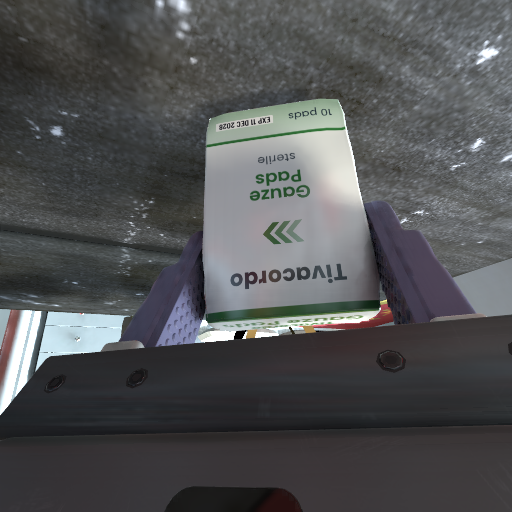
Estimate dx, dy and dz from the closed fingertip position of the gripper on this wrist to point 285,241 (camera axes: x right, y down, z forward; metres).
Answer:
(-0.003, 0.004, -0.026)

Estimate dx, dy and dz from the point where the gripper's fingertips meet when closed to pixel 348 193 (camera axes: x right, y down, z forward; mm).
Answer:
(23, -16, -21)

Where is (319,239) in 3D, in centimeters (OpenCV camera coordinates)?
(2.5, -0.6, 12.4)

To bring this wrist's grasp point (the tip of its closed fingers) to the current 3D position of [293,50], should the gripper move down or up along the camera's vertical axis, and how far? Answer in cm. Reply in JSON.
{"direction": "up", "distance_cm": 9.6}

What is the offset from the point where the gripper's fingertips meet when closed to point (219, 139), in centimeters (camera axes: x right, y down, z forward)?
(-3.2, -4.6, 0.0)

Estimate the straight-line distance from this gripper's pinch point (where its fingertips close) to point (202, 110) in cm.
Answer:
10.2

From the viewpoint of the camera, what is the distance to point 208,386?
60 mm

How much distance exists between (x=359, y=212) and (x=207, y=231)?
0.205 feet

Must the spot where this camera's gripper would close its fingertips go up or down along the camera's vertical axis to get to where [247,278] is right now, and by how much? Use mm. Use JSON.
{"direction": "down", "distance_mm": 19}

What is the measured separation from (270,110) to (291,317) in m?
0.101

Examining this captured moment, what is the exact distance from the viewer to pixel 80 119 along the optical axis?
197 millimetres

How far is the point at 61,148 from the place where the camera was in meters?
0.219

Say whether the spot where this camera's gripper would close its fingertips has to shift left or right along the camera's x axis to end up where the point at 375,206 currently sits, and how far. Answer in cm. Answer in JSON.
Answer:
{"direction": "right", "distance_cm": 3.5}

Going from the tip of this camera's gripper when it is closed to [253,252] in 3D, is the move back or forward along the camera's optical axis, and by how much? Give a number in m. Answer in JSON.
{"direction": "back", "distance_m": 0.026}

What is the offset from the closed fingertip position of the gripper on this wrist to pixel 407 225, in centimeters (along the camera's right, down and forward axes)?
(15.2, -2.3, 19.6)

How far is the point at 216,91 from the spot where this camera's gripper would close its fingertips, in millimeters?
98

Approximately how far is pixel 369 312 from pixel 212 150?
100mm

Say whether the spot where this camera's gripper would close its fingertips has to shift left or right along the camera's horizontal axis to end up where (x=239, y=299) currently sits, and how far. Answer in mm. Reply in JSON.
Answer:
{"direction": "left", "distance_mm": 21}

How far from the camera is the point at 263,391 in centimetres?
5.7

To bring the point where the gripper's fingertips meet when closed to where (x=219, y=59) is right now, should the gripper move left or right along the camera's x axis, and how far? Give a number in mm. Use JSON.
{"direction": "left", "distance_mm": 34}
